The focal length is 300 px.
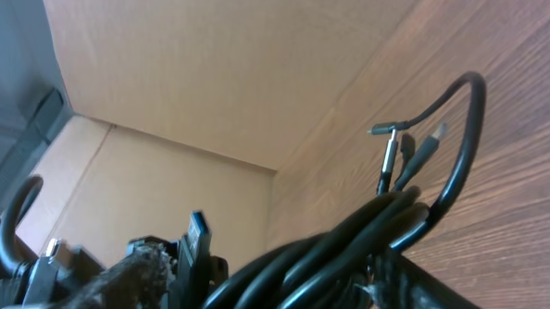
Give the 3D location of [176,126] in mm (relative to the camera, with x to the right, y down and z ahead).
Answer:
(-334, -96, 1014)

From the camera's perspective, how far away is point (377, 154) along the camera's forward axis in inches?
22.54

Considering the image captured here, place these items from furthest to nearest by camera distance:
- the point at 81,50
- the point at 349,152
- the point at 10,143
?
the point at 10,143, the point at 81,50, the point at 349,152

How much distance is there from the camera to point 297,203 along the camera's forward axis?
89.6cm

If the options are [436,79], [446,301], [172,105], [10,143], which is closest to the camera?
[446,301]

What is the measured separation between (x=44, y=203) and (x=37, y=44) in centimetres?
197.2

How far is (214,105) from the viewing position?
0.90 metres

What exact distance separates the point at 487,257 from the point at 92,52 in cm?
94.4

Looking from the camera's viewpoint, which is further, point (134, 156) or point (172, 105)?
point (134, 156)

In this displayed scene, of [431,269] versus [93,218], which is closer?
[431,269]

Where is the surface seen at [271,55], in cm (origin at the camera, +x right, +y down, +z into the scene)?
(-0.8, -24.3, 72.9)

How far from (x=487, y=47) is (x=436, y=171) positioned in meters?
0.18

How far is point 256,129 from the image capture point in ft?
3.21

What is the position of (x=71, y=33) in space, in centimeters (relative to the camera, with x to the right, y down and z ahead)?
(-51.9, -30.9, 75.3)

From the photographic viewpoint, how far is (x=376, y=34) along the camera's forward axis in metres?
0.65

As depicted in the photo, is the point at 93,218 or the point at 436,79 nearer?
the point at 436,79

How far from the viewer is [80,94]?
3.111ft

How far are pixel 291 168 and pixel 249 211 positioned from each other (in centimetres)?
25.0

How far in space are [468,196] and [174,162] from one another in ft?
3.24

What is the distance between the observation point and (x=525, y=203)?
307 millimetres

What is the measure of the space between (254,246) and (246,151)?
0.34 meters

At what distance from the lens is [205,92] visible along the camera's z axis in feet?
2.84

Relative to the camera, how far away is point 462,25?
17.74 inches
